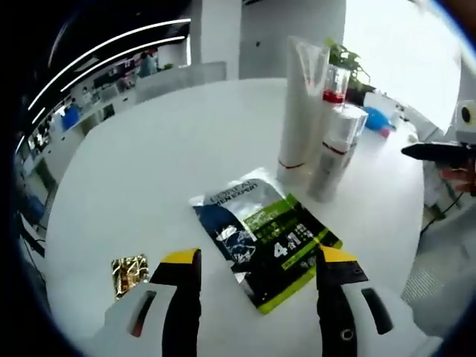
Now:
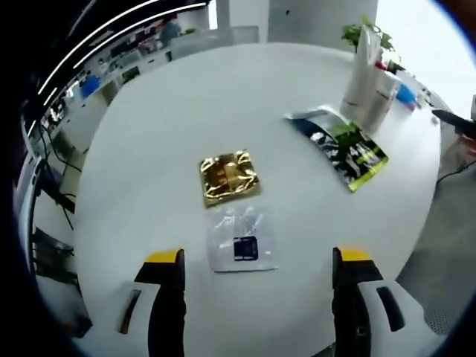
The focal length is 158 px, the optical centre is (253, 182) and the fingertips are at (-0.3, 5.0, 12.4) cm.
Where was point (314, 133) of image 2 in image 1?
[225, 228]
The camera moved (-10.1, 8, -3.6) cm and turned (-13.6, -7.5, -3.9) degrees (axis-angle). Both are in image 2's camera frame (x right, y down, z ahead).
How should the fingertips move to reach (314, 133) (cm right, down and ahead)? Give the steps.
Same point in image 1: (225, 228)
Lens distortion: too large to triangulate
Depth by eye: about 21.0 cm
Right of the camera: about 9.0 cm
Down from the camera: about -7.2 cm
From the fingertips = (right, down, depth) - fingertips = (9.0, -7.2, 21.0) - (-0.3, 5.0, 12.4) = (9.3, -12.2, 8.6) cm
Is that point where the fingertips would close? no
